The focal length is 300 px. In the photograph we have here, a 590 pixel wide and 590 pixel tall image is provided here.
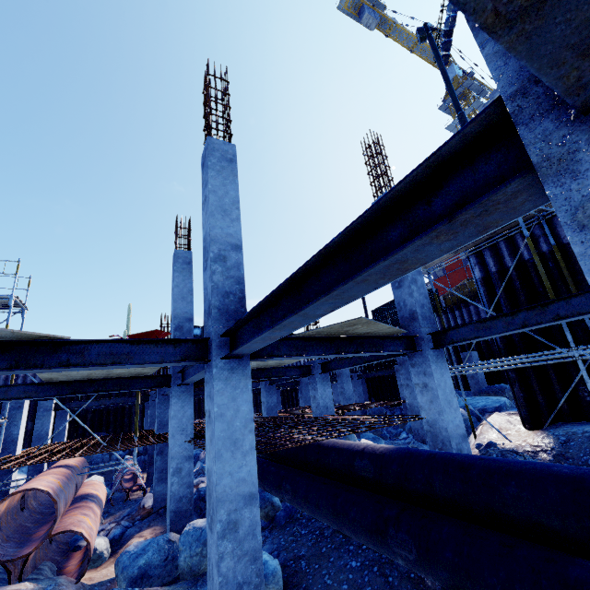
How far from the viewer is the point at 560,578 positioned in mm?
2473

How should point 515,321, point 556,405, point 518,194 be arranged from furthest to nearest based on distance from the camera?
point 556,405, point 515,321, point 518,194

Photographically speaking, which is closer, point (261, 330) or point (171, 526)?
point (261, 330)

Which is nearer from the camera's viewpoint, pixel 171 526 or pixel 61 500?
pixel 61 500

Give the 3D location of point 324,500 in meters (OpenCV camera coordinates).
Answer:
(0.52, 3.65, 5.25)

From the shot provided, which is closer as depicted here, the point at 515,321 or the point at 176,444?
the point at 515,321

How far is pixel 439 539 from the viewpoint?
3375mm

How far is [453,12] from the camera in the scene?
1266cm

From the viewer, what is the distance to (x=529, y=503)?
286cm

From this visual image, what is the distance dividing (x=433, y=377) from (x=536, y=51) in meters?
7.08

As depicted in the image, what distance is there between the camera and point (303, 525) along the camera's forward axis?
7.25 meters

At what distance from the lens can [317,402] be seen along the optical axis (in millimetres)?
10844

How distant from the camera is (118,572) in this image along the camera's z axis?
684 centimetres

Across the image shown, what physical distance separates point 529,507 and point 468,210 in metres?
3.27

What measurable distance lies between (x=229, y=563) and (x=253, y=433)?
1.53 metres

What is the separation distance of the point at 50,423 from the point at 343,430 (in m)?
16.0

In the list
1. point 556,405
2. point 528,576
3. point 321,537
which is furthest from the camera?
point 556,405

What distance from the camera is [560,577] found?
2.47 m

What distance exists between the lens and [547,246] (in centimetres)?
869

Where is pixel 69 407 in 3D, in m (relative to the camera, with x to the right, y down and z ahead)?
(-11.71, 5.82, 15.33)

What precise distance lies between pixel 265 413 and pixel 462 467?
1239 centimetres

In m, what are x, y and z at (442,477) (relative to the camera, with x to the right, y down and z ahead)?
(1.84, 2.28, 3.68)

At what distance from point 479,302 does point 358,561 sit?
1678cm
